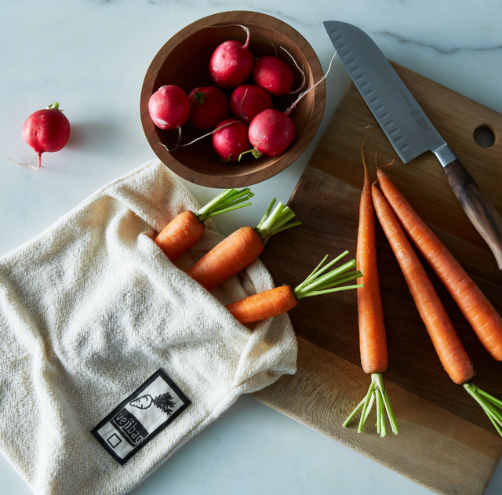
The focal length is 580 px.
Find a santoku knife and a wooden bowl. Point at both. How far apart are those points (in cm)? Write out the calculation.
Santoku knife: at (410, 124), depth ~ 55.6 cm
Wooden bowl: at (195, 74), depth ~ 55.4 cm
Offset across the image ~ 21.2 cm
Depth offset = 55.6 - 55.4 = 0.2 cm
Total distance = sqrt(offset across the image**2 + depth offset**2) = sqrt(21.2**2 + 0.2**2) = 21.2 cm
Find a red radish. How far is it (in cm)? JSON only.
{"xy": [275, 127], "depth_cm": 50.3}
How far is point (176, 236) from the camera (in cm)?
53.9
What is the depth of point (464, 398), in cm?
54.9
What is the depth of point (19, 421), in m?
0.539
